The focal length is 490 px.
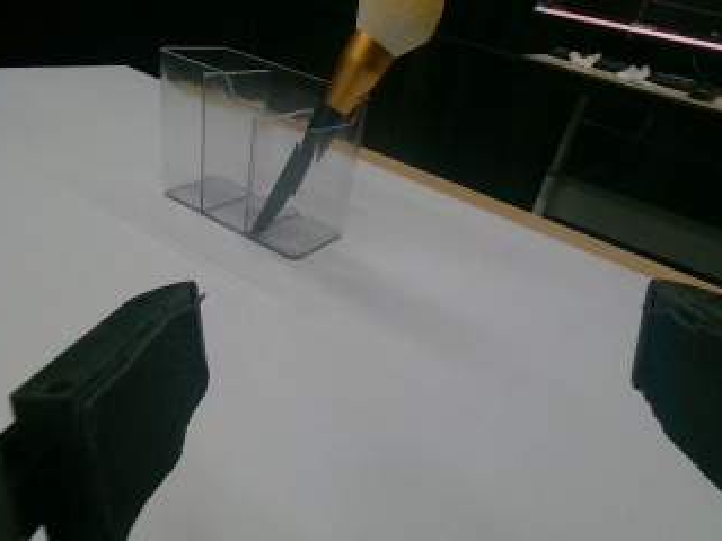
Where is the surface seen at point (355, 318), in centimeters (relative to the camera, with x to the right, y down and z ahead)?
(-0.3, 2.8, 28.1)

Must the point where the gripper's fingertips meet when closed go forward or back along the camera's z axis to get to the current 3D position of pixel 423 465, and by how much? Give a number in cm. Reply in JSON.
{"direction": "forward", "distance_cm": 9.1}

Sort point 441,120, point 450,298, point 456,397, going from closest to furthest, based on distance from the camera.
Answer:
point 456,397 → point 450,298 → point 441,120

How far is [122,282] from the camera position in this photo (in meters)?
0.269

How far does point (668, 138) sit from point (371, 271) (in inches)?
63.69

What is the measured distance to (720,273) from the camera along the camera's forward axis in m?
1.555

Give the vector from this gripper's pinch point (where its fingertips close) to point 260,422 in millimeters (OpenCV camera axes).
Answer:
(-54, 57, 94)

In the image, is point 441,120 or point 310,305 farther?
point 441,120

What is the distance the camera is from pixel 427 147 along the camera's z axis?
1.697 meters

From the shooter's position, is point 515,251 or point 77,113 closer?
point 515,251

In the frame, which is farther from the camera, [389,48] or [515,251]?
[515,251]

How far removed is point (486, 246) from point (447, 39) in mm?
973

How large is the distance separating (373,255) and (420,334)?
8.7cm

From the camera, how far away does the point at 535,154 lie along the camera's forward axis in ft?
5.355

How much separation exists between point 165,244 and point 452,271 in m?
0.193

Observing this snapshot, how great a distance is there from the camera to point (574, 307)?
0.340 m

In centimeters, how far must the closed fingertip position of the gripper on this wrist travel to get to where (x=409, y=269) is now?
23.1

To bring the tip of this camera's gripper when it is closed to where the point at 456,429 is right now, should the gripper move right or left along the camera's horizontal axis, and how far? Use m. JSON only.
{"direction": "right", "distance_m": 0.032}

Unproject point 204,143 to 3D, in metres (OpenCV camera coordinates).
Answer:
(-0.102, -0.083, 0.322)

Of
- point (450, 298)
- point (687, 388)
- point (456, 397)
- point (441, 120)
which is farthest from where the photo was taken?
point (441, 120)

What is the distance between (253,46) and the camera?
5.270ft

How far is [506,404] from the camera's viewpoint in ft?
0.801

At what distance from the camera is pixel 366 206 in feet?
1.379

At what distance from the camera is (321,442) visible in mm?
204

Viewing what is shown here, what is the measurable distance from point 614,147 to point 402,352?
163.1 centimetres

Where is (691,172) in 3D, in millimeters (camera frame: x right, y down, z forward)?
(1081, -321, 1560)

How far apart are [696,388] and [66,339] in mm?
240
